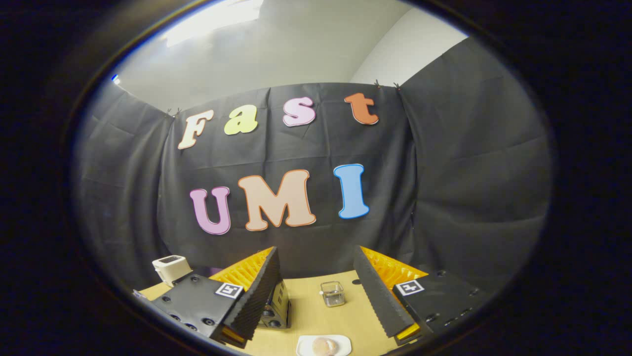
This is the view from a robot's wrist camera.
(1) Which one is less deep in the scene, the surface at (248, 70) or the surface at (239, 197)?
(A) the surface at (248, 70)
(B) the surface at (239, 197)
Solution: (B)
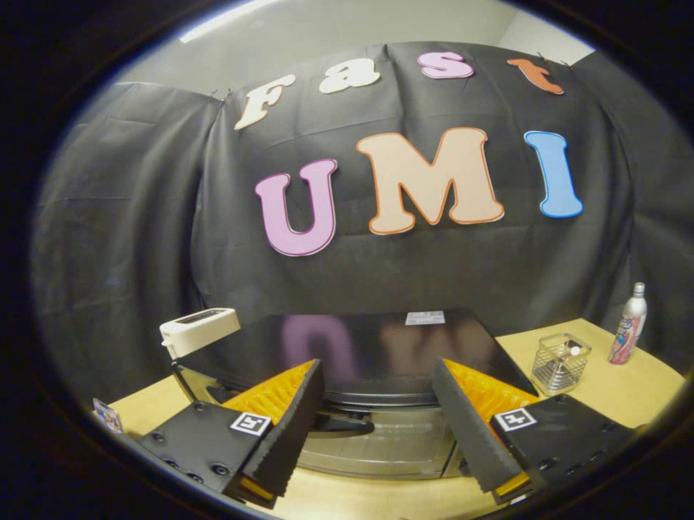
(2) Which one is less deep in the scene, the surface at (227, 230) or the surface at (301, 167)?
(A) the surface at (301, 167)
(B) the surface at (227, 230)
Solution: (A)
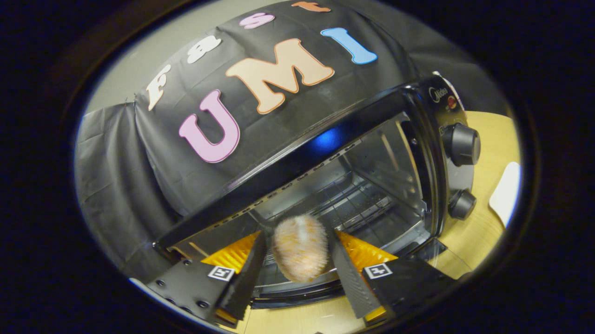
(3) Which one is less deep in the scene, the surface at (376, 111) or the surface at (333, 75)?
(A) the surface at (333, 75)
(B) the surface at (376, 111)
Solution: (B)
